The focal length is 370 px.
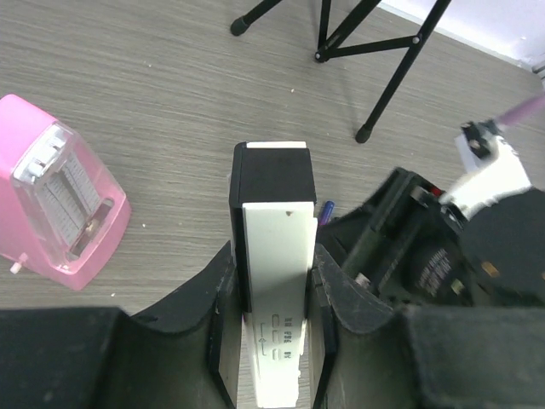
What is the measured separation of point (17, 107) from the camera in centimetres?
17.5

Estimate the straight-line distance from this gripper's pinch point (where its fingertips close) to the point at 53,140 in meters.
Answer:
0.121

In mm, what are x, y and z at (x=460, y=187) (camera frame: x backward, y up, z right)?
(-256, 12, 133)

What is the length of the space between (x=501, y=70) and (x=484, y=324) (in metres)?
0.902

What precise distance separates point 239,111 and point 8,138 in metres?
0.312

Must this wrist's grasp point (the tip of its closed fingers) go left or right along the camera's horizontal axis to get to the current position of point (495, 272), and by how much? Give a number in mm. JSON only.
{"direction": "right", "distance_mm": 95}

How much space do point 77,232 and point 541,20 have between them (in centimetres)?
87.7

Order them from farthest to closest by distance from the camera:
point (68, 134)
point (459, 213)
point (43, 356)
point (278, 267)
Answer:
point (459, 213) > point (68, 134) > point (278, 267) > point (43, 356)

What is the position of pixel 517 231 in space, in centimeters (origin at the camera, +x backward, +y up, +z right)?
(-15.9, -1.2, 10.8)

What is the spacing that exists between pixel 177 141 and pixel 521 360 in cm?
41.5

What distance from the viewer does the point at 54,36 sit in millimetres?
388

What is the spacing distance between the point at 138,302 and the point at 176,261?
2.13 inches

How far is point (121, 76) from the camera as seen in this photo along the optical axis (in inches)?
16.06

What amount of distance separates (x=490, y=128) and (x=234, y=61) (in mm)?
327

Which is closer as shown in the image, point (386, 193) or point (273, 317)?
point (273, 317)

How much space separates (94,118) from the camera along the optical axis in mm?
385

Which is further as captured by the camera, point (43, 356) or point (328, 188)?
point (328, 188)

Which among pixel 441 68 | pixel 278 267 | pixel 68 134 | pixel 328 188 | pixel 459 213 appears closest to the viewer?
pixel 278 267

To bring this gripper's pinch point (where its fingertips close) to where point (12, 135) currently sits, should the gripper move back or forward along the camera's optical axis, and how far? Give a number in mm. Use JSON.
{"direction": "forward", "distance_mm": 22}

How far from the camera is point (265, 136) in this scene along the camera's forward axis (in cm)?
46.6

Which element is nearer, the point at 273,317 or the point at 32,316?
the point at 32,316

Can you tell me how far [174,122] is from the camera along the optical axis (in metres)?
0.420

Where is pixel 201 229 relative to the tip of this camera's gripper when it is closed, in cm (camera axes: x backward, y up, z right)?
(-25.3, -0.9, -7.7)

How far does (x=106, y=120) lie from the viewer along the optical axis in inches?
15.33

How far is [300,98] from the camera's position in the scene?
50.6 centimetres

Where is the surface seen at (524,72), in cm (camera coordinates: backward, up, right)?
(-79.0, 29.2, 55.4)

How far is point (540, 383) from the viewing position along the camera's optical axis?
0.030 metres
